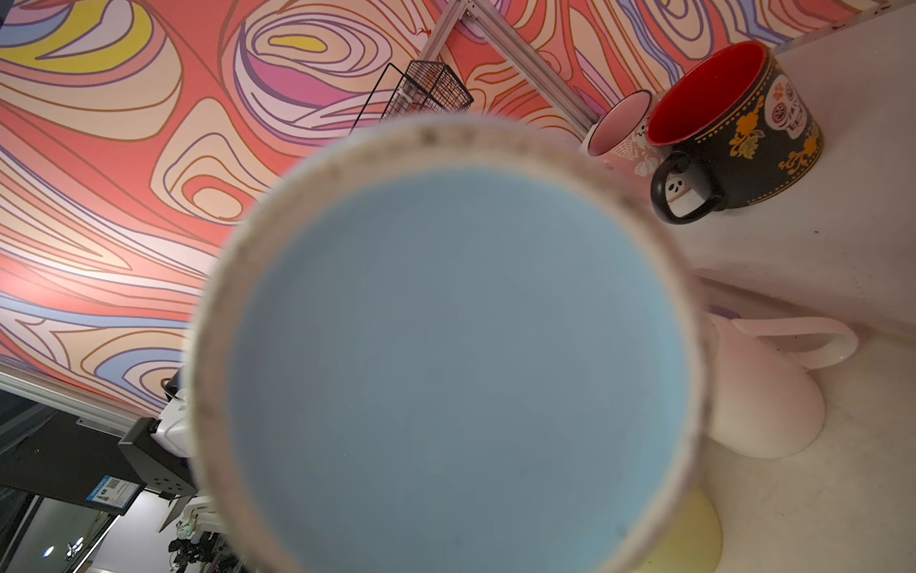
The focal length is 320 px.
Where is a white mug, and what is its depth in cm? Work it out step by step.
Pixel: (768, 398)
Edge pixels: (779, 456), (783, 318)
Size in pixels = √((783 - 779)² + (456 - 318)²) = 138 px
Physical size ≈ 9.5 cm
Depth = focal length · physical size / size in pixels = 320 · 9.5 / 138 = 22.0 cm
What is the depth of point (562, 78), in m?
0.71
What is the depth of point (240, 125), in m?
0.61
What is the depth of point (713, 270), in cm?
33.7
